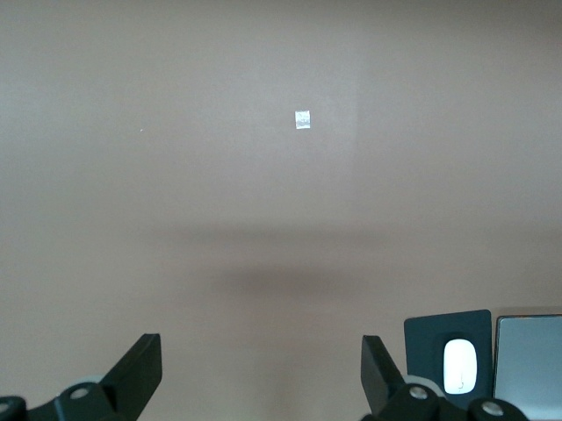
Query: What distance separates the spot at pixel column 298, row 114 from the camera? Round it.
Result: 23 in
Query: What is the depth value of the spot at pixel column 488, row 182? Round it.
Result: 23 in
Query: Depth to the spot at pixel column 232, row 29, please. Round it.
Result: 22 in
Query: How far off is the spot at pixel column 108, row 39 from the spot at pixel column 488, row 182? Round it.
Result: 27 in
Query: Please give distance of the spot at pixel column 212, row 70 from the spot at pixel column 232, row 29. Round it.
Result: 3 in
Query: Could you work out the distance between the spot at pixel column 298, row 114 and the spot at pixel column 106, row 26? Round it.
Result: 14 in
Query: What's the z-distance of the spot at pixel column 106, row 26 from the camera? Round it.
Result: 22 in
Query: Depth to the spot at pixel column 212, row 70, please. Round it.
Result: 22 in
